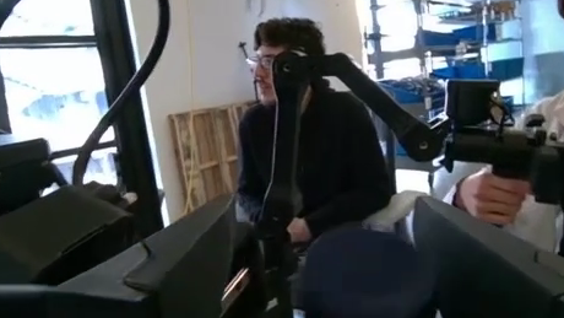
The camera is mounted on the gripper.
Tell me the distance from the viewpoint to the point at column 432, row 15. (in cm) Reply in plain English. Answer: Along the camera's viewing axis, the point at column 432, row 15 is 512.9 cm out.
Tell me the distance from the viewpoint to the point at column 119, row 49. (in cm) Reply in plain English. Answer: Along the camera's viewing axis, the point at column 119, row 49 is 50.5 cm out.
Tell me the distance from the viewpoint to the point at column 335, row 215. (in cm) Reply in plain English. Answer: Along the camera's viewing axis, the point at column 335, row 215 is 121.1 cm out.
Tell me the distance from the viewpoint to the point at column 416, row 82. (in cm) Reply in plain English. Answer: Along the camera's viewing axis, the point at column 416, row 82 is 444.8 cm out.
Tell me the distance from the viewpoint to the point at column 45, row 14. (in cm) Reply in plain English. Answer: Along the camera's viewing axis, the point at column 45, row 14 is 312.7 cm out.
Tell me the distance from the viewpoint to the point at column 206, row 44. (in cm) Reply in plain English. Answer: Along the camera's viewing axis, the point at column 206, row 44 is 355.5 cm out.
